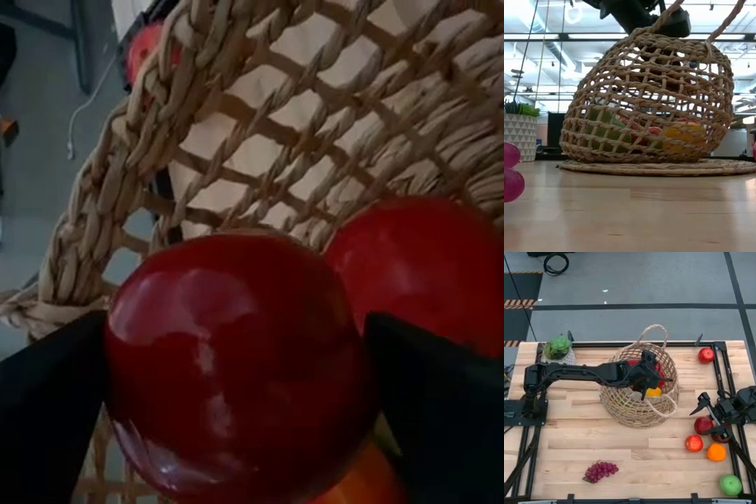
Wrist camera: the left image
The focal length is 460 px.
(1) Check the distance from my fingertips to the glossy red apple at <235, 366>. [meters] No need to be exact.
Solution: 0.03 meters.
